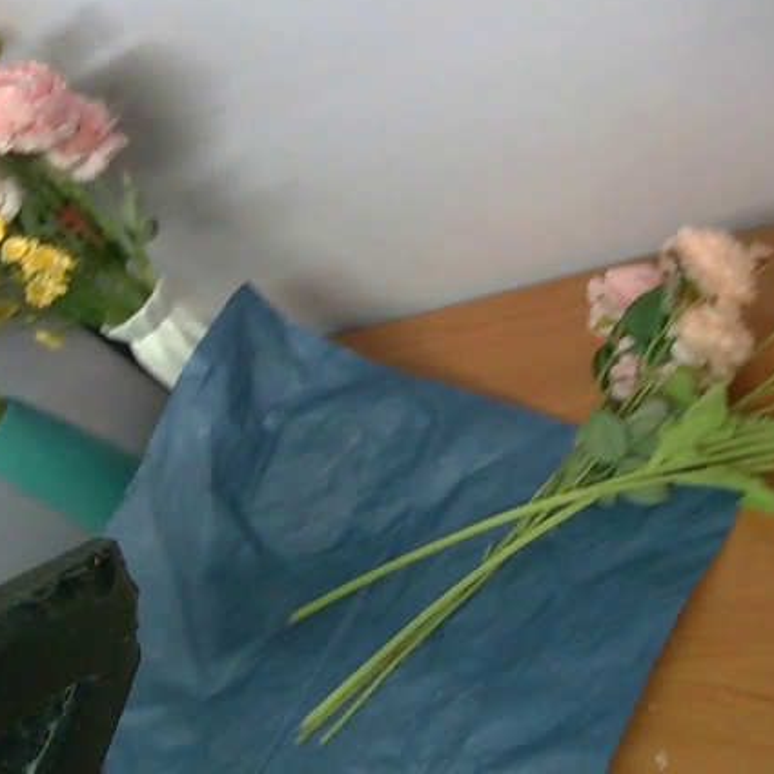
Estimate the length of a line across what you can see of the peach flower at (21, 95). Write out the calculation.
Physical span ≈ 6.6 cm
Endpoints: (21, 62), (21, 152)
Span in the image = 152 - 62 = 90 px
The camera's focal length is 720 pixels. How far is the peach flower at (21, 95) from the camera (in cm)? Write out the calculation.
Depth = focal length · physical span / span in the image = 720 · 6.6 / 90 = 52.8 cm
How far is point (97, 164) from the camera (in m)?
0.578
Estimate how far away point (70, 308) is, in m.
0.583
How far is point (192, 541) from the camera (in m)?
0.641
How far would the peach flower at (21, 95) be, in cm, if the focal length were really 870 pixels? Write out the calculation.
Depth = focal length · physical span / span in the image = 870 · 6.6 / 90 = 63.8 cm
